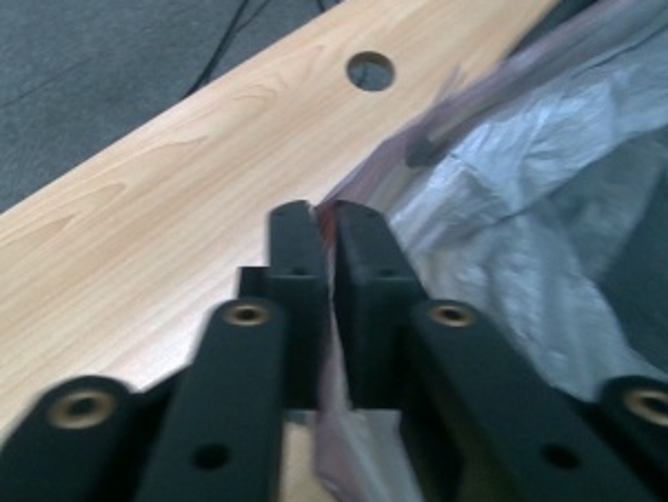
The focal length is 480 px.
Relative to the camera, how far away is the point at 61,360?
0.35 m

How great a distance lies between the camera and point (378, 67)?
0.49 m

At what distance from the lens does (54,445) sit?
0.05 m

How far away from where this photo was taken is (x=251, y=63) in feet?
1.54

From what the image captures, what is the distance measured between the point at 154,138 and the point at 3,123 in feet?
3.10

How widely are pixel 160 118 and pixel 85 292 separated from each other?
0.17 m

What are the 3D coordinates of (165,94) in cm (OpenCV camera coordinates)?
(-42.4, -39.2, 117.8)

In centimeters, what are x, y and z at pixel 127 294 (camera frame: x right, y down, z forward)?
(-16.6, 3.5, 37.4)

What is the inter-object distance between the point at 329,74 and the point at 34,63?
107.1 cm

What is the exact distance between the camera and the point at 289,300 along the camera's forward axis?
3.38 inches

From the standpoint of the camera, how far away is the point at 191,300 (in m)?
0.38

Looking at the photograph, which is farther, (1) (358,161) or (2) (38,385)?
(1) (358,161)

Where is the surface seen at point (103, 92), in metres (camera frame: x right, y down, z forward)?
(-0.577, -0.397, 1.159)

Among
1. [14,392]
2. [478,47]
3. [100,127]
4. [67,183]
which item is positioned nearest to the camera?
[14,392]

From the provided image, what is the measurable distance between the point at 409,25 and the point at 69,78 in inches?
39.71

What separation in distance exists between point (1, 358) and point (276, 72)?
347 mm

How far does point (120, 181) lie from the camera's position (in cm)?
40.8

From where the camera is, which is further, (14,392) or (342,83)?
(342,83)

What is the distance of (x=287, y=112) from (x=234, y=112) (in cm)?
5.0

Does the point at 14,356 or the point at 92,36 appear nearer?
the point at 14,356

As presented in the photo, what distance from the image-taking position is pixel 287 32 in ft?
4.26

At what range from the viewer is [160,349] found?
14.26 inches

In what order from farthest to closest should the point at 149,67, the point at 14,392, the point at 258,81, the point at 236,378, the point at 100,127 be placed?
the point at 149,67 → the point at 100,127 → the point at 258,81 → the point at 14,392 → the point at 236,378
